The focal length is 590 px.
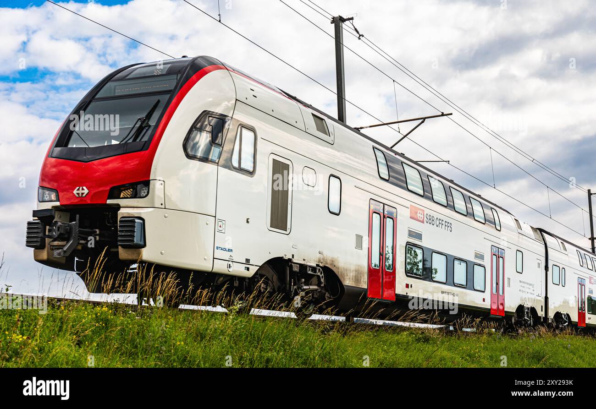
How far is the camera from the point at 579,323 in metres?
24.8

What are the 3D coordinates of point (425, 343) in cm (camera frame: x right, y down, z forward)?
(229, 250, 1061)

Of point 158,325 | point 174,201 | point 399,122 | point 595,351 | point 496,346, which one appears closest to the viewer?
point 158,325

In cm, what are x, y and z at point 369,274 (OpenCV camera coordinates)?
(137, 134, 1136)

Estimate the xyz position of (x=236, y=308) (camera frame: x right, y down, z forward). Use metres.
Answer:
(-0.77, 1.31, 7.40)

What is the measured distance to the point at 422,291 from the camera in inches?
529

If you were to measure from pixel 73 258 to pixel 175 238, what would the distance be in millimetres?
1677

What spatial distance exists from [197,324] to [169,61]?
436 cm

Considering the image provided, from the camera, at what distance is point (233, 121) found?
8.33m

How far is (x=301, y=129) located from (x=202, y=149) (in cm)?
251

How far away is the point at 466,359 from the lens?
973 centimetres

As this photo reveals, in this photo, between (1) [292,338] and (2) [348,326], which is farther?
(2) [348,326]

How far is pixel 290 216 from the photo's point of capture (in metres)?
9.28

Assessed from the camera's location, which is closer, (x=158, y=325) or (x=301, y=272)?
(x=158, y=325)

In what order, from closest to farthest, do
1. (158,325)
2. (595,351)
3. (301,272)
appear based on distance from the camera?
(158,325) < (301,272) < (595,351)

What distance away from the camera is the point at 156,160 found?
24.7ft

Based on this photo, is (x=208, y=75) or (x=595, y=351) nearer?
(x=208, y=75)

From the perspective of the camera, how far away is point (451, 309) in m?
14.7

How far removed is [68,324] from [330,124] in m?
6.49

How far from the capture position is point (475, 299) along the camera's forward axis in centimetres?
1619

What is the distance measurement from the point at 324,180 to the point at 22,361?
626cm

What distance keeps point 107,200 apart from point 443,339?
7041 mm

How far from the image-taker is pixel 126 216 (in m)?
7.41
